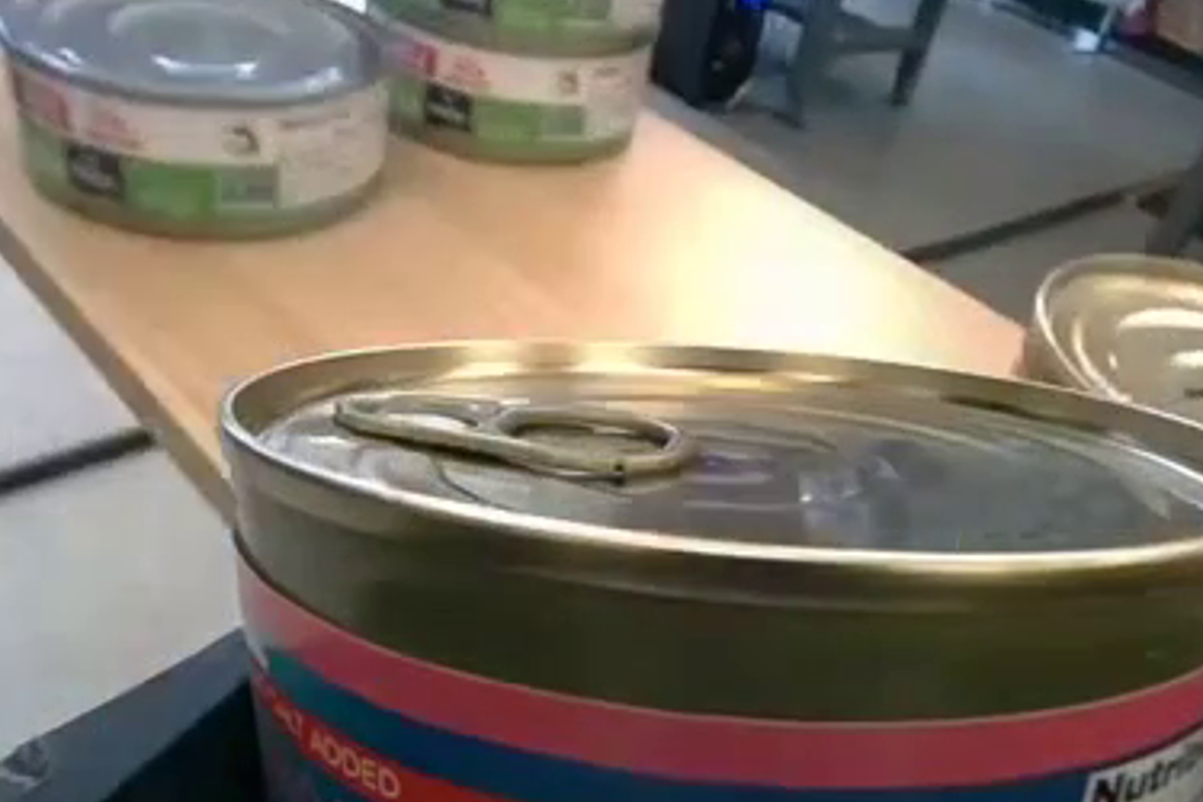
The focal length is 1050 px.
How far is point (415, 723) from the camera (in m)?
0.062
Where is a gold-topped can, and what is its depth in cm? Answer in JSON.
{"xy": [1162, 332], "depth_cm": 18.9}
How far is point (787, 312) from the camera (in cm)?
24.3
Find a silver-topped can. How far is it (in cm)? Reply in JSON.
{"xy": [200, 94], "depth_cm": 21.3}
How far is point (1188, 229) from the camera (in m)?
2.592
